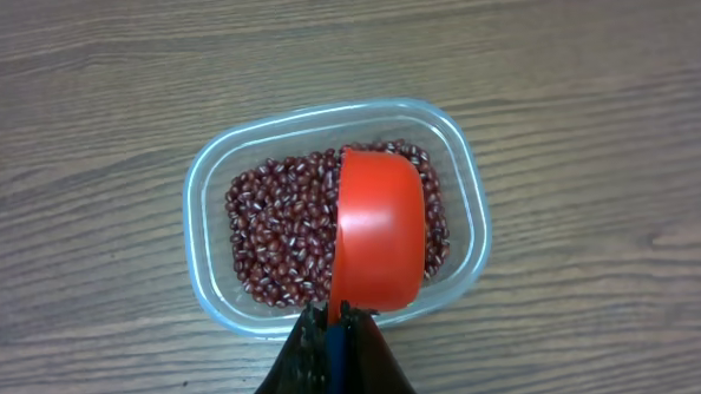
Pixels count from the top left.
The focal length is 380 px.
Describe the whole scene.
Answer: A clear plastic container of small, shiny, dark red-brown beans sits on a wooden surface with visible grain. A red-orange scoop-like tool extends over the beans from the dark gripper at the bottom edge. The rest of the surface is empty.
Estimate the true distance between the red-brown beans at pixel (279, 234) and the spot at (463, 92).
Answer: about 180 mm
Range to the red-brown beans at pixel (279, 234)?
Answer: about 229 mm
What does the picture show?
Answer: A red-orange scoop-like tool held over a clear plastic container of dark red-brown beans on a wooden surface.
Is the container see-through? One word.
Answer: Yes
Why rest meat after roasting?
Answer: Resting helps the meat hold on to its juices when it is cut.
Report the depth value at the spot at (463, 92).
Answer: about 297 mm
